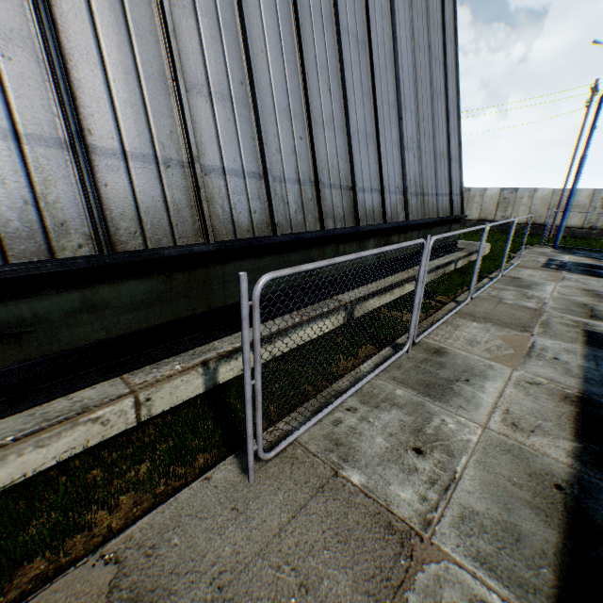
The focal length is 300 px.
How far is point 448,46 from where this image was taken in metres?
12.0

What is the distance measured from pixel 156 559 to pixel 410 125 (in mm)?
11781

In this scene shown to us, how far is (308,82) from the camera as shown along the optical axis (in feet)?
20.4

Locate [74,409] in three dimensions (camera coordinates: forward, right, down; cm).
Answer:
(335, -252, 120)

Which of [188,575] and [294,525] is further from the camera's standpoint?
[294,525]

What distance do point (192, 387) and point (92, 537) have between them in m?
1.86

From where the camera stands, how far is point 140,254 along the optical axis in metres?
3.92

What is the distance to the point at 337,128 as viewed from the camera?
715 centimetres

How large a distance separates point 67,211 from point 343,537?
178 inches

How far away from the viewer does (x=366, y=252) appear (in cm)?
363

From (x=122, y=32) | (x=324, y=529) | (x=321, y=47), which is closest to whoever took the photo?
(x=324, y=529)

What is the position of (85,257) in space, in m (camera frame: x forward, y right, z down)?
(3.57, -2.56, -0.52)

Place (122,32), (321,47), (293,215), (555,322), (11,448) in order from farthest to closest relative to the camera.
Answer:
1. (555,322)
2. (321,47)
3. (293,215)
4. (122,32)
5. (11,448)

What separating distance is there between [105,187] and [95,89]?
46.1 inches

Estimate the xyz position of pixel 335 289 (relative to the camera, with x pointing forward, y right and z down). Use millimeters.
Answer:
(7570, 863, -296)

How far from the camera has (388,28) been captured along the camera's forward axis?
341 inches

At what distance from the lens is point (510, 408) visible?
170 inches

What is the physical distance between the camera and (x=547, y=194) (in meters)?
24.5

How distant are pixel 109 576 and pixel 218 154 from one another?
5.23 m

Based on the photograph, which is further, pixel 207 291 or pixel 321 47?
pixel 321 47

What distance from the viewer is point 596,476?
330 centimetres

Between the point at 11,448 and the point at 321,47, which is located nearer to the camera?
the point at 11,448

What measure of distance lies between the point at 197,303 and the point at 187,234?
3.69ft
